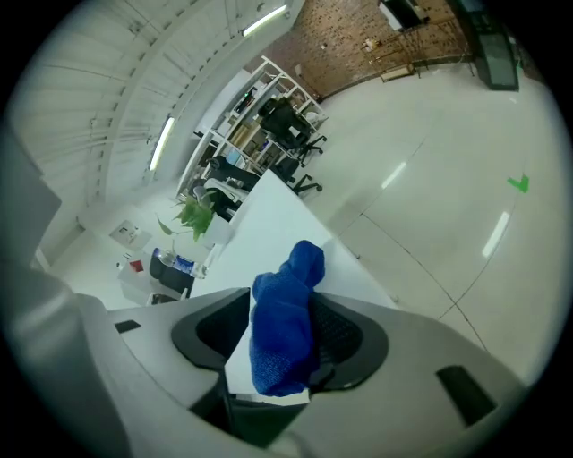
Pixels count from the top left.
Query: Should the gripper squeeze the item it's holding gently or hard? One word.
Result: Gently
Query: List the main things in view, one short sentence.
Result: A gripper, a blue cloth, a white table, a potted plant, office chairs, shelves and a brick wall are in view.
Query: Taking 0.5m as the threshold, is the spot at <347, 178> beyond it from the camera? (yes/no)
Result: Yes.
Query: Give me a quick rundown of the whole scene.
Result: A gripper is holding a bunched blue cloth above a white table in a bright, office-like room. There are office chairs, white shelving and a green plant beyond the table. The floor is pale and glossy, with a brick wall at the far end.
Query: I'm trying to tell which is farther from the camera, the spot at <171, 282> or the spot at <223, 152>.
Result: The spot at <223, 152>.
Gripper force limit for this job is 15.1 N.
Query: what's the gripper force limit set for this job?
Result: 15.1 N
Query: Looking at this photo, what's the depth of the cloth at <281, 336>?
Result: 0.07m.
